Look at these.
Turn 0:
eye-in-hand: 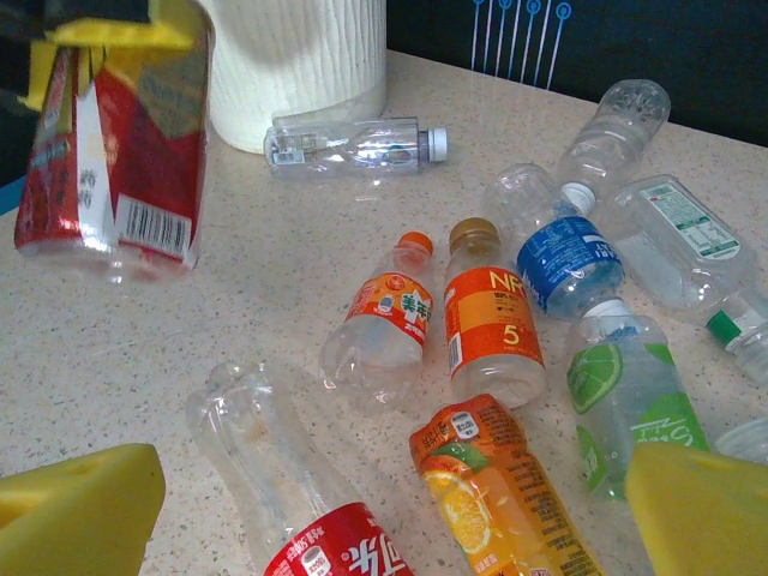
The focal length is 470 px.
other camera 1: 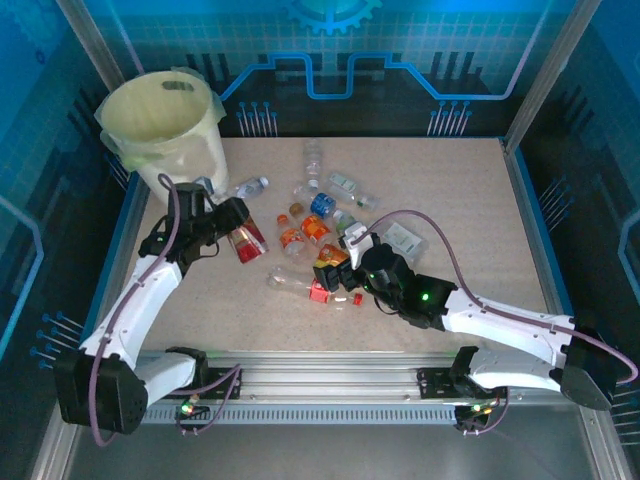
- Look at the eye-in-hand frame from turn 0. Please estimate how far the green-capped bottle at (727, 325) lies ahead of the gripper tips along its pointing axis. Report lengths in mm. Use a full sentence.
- The along-axis distance from the fingertips to the green-capped bottle at (727, 325) works out to 196 mm.
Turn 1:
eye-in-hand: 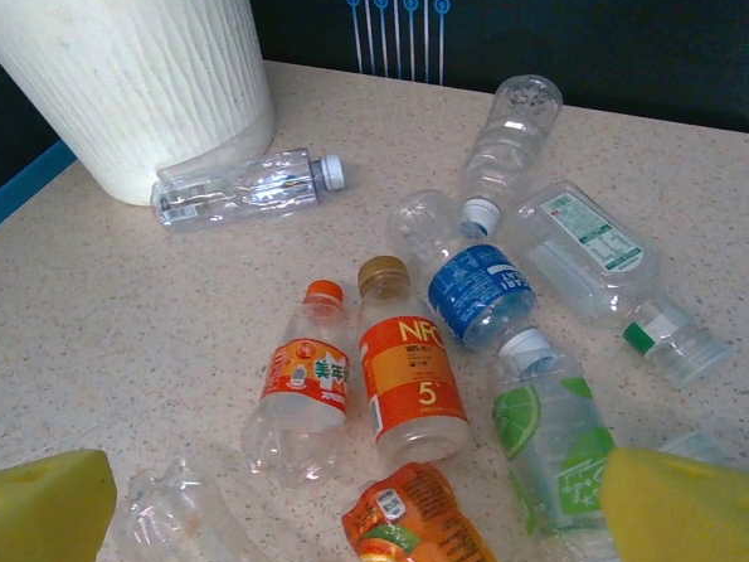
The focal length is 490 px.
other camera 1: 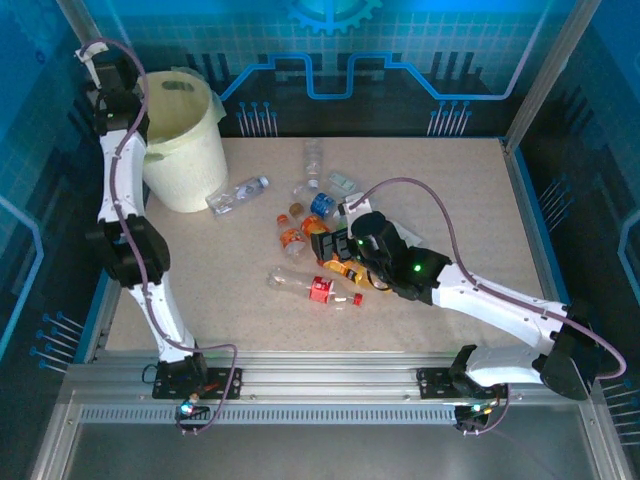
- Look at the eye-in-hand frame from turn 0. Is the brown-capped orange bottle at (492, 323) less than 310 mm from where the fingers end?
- yes
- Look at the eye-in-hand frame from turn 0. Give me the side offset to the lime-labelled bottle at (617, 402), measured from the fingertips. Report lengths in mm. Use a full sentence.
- Seen from the wrist camera, the lime-labelled bottle at (617, 402) is offset from the fingertips by 123 mm right.
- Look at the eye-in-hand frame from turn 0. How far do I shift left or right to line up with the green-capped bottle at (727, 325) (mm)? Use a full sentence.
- Centering the tool tip on the green-capped bottle at (727, 325) calls for a sideways translation of 222 mm right.
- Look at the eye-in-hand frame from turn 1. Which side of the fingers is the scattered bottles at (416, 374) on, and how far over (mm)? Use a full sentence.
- The sideways correction needed to align the end effector with the scattered bottles at (416, 374) is 39 mm right.
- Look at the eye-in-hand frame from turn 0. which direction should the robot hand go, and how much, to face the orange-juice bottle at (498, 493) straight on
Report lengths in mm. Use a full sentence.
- The end effector points straight at the orange-juice bottle at (498, 493) after shifting 52 mm right and 112 mm down.
